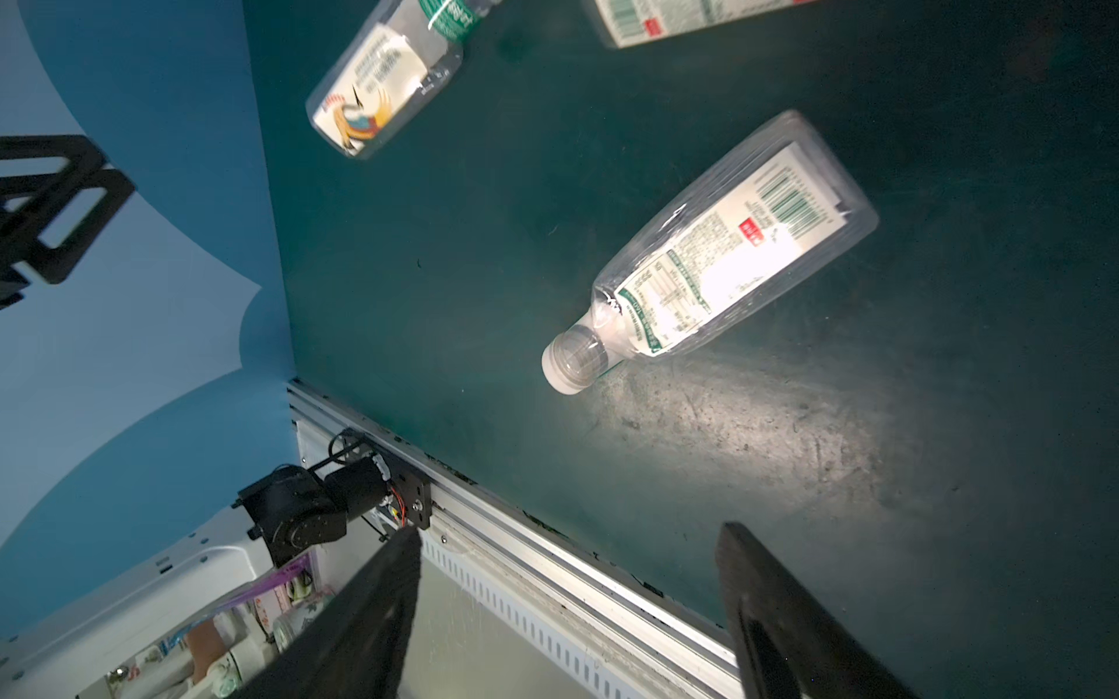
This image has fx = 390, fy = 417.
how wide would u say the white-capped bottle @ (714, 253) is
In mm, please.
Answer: 65 mm.
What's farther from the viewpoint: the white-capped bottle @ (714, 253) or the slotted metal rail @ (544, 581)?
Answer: The slotted metal rail.
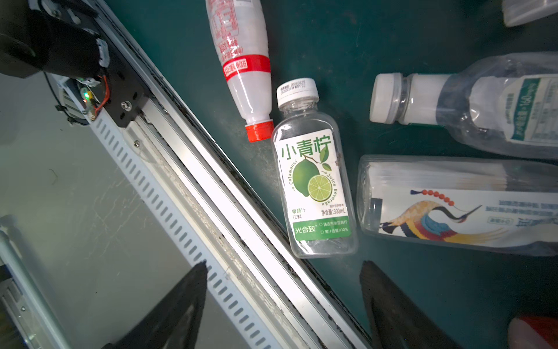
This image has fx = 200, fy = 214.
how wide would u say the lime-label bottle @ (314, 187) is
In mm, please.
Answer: 60 mm.
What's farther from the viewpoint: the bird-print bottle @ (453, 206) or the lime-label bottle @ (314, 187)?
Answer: The lime-label bottle.
